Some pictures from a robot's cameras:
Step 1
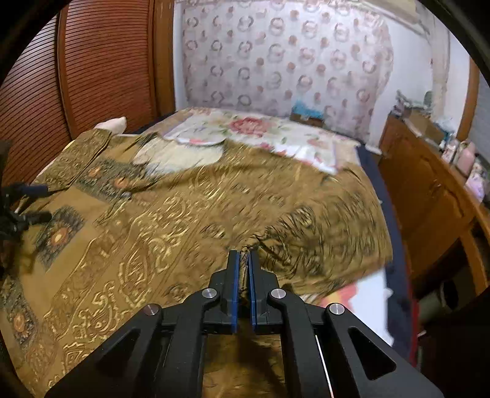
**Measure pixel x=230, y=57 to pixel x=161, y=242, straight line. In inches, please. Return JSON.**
{"value_in": 80.3}

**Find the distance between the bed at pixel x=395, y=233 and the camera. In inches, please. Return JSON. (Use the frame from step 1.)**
{"value_in": 21.9}

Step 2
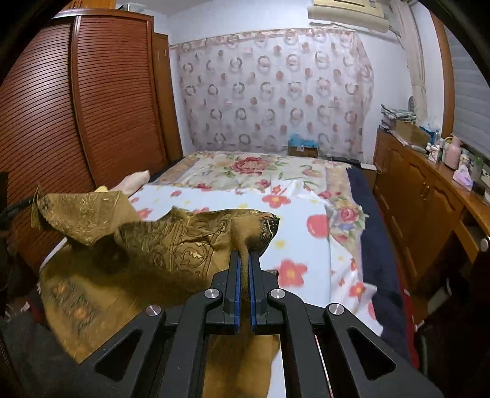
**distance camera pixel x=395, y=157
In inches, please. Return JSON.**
{"value_in": 47.3}

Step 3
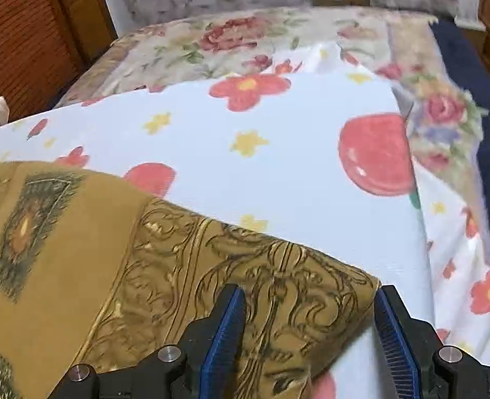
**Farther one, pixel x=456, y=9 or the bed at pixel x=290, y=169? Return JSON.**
{"value": "pixel x=456, y=9"}

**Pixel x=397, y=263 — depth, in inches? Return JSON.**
{"value_in": 4.7}

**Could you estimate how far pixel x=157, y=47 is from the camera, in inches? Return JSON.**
{"value_in": 43.7}

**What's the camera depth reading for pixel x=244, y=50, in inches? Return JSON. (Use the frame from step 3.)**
{"value_in": 36.8}

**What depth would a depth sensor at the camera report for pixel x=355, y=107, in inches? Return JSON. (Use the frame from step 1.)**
{"value_in": 56.4}

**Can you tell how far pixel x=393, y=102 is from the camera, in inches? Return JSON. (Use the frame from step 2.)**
{"value_in": 51.1}

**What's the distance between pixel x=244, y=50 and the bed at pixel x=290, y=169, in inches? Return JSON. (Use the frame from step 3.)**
{"value_in": 35.1}

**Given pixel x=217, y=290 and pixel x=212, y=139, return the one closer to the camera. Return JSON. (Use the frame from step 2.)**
{"value": "pixel x=217, y=290"}

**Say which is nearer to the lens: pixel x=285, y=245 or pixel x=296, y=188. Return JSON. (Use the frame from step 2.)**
{"value": "pixel x=285, y=245"}

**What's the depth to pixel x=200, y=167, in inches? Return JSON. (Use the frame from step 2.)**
{"value_in": 52.8}

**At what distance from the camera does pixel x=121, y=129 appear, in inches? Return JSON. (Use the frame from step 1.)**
{"value_in": 15.6}

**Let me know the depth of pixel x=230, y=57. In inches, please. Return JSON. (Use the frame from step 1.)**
{"value_in": 58.4}

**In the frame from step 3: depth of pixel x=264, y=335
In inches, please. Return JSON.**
{"value_in": 4.1}

